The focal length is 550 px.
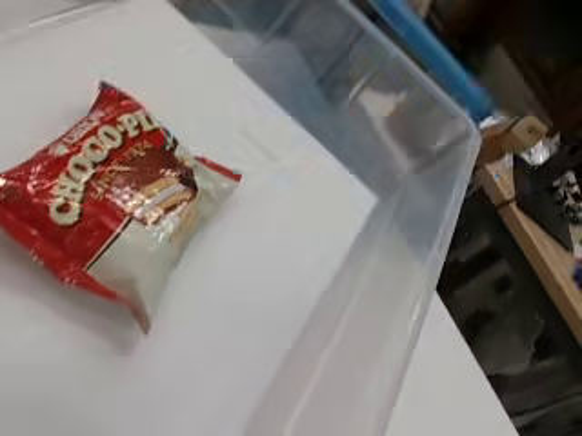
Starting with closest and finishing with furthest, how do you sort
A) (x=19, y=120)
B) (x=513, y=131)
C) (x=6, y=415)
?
1. (x=6, y=415)
2. (x=19, y=120)
3. (x=513, y=131)

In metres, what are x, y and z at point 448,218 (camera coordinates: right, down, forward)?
(0.095, 0.001, 0.339)

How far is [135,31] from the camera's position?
35.5 centimetres

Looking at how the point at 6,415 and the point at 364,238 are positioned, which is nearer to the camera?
the point at 6,415

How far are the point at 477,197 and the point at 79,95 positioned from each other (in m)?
1.029

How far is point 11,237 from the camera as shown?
0.222 meters

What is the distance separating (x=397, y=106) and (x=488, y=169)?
0.797 m

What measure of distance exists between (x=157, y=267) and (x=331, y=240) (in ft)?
0.458

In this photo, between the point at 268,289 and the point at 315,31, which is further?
the point at 315,31

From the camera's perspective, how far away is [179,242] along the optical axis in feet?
0.843

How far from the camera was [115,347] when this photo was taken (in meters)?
0.231

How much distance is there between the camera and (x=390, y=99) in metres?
0.443

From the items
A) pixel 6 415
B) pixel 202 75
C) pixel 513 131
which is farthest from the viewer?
pixel 513 131

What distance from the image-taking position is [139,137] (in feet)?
0.873

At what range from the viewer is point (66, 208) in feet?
0.737

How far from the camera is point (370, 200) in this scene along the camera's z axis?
399 millimetres

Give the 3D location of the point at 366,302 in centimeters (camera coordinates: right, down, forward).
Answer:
(4.1, 4.8, 31.4)

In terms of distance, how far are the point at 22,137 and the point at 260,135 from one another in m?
0.153

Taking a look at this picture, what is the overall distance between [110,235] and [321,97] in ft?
0.883

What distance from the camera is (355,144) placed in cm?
44.8

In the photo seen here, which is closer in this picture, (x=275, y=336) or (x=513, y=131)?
(x=275, y=336)

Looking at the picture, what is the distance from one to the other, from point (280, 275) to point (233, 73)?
163 mm

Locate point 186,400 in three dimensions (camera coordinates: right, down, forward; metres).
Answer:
(-0.046, 0.079, 0.238)
